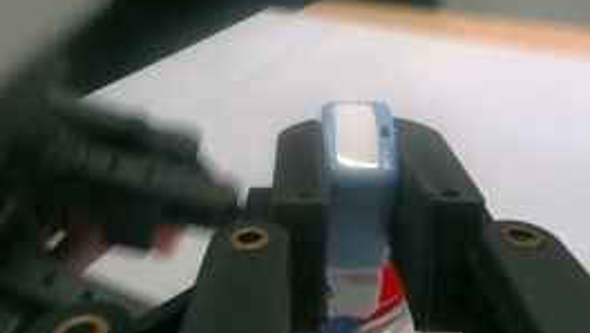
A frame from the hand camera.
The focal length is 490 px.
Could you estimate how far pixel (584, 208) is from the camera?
about 25.2 centimeters
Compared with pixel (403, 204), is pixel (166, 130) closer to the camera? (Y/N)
N
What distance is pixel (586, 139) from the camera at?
about 29.6 centimeters
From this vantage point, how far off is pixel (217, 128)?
about 40.7 centimeters
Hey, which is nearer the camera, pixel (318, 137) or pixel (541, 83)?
pixel (318, 137)
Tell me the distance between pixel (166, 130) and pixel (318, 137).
about 8.4 centimeters
